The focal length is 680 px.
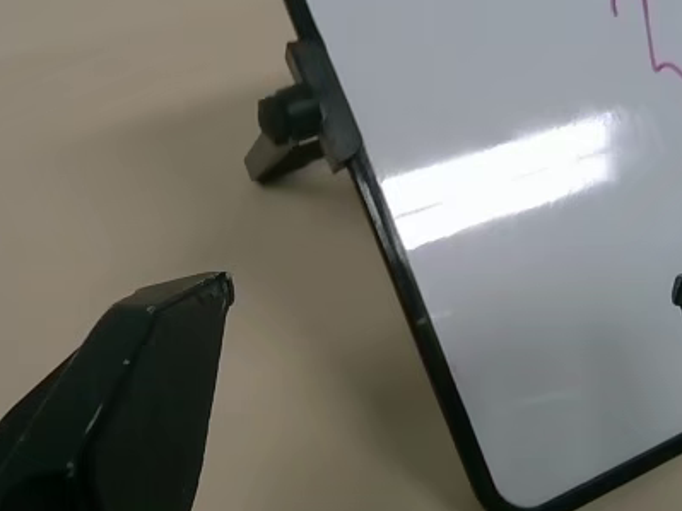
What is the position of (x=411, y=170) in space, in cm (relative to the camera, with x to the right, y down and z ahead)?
(1.7, -2.0, 15.9)

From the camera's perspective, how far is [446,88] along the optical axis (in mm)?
164

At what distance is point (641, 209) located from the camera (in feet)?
0.55

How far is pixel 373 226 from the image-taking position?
0.513ft

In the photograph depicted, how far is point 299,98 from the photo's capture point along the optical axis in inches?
5.90

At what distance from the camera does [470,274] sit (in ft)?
0.52

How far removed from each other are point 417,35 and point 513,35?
2.6 centimetres

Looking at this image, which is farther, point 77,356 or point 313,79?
point 313,79

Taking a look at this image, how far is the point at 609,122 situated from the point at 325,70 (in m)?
0.07

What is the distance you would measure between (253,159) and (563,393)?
0.531 ft

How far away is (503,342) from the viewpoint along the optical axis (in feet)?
0.52

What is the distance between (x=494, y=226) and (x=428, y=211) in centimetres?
1.7

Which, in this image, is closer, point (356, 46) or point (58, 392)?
point (58, 392)

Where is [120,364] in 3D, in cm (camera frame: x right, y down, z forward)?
(-2.2, 1.1, 7.0)

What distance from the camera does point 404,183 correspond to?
158 millimetres

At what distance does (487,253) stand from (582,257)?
0.03 m

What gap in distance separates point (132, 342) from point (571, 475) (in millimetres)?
120

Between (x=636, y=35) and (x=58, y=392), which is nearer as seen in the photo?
(x=58, y=392)

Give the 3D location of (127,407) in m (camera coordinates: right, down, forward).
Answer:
(-0.021, 0.015, 0.068)

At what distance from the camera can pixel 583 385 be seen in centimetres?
15.9

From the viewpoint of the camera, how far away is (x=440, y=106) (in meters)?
0.16
